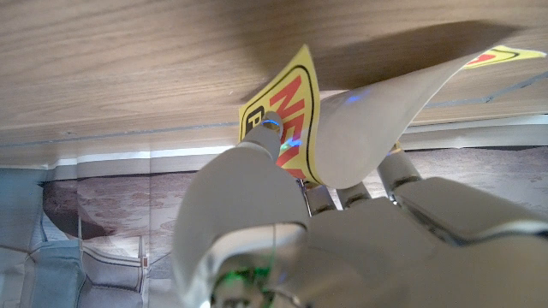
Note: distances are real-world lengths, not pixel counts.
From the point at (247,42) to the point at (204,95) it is 4 inches.
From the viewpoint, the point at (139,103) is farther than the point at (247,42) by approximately 3 inches.
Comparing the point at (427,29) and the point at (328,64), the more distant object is the point at (328,64).
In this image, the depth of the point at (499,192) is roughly 14 inches.
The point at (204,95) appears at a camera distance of 8 inches.
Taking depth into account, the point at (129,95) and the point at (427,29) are 10 inches apart.
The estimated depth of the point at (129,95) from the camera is 7 inches.
